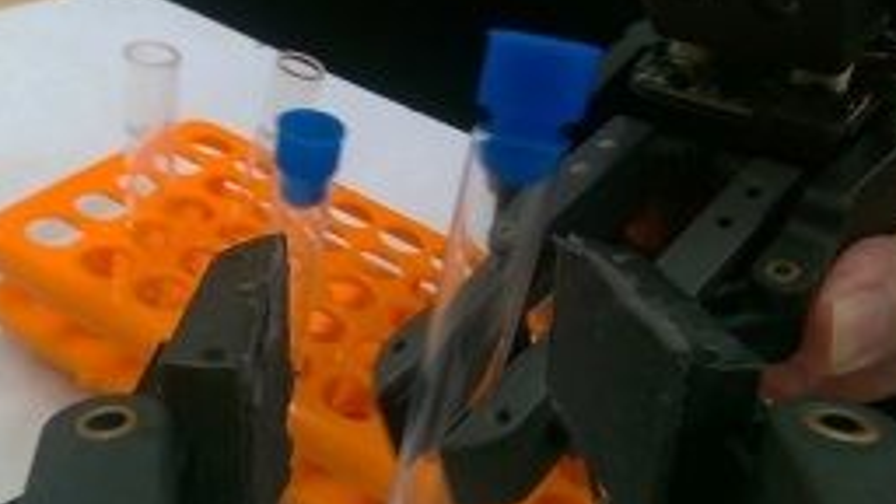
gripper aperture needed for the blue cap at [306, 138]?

roughly 1.4 centimeters

